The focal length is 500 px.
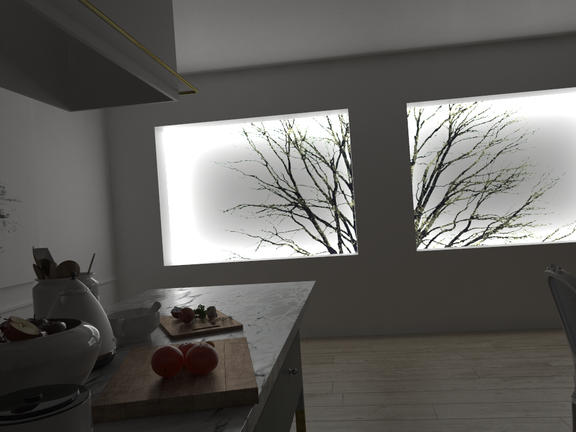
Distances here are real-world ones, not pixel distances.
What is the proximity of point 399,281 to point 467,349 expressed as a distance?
812 millimetres

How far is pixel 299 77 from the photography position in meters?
4.33

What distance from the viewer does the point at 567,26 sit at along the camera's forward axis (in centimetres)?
385

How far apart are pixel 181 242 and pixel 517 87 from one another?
3312 mm

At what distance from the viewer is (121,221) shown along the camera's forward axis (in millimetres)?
4543

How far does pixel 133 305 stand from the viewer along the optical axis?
2.14 meters

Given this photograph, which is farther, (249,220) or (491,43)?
(249,220)

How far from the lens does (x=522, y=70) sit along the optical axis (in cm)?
411

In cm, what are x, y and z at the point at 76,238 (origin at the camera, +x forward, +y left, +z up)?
(393, 167, -18)

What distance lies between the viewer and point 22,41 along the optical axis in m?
1.52

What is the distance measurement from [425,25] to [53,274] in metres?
3.19

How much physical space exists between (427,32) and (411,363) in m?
2.43

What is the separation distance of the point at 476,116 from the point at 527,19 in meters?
1.04

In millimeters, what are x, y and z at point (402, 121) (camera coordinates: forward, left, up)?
(4226, -970, 803)

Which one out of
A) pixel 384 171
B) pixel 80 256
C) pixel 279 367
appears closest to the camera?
pixel 279 367

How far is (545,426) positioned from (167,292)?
1.90 m

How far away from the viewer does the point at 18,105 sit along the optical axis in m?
3.27

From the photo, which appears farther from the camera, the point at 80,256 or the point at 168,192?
the point at 168,192

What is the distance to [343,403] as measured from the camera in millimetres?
2775

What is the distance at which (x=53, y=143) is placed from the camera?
3707 millimetres

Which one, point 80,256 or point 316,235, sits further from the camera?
point 316,235

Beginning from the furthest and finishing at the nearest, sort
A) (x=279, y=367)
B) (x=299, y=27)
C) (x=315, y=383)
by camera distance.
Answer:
(x=299, y=27) > (x=315, y=383) > (x=279, y=367)

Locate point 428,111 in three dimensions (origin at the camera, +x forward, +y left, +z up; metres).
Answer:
(4.60, -1.30, 0.97)
